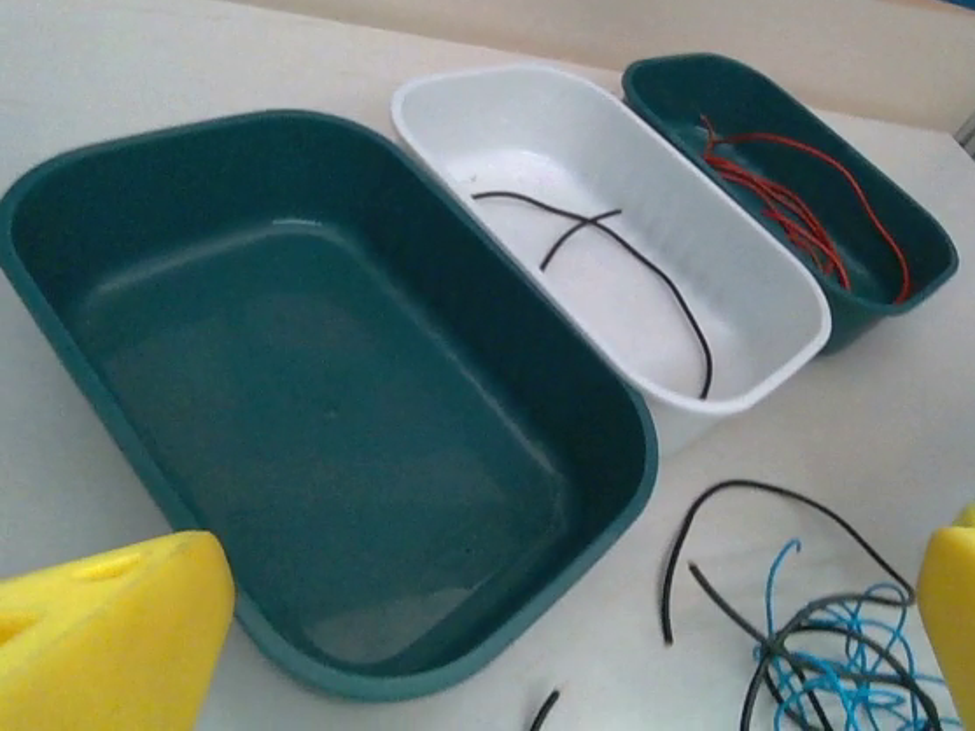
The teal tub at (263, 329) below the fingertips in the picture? No.
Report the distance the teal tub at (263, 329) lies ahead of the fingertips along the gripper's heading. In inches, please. The remaining forward travel before the fingers are even with the teal tub is 8.1 in.
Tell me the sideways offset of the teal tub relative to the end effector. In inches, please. I need to move sideways to line up with the teal tub, and the move is 5.4 in to the left.
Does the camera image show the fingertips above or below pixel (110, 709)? The fingertips appear above pixel (110, 709) in the camera image.
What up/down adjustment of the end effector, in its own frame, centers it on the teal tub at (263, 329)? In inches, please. The up/down offset of the teal tub at (263, 329) from the tool axis, in the end effector's frame, is 2.8 in down.
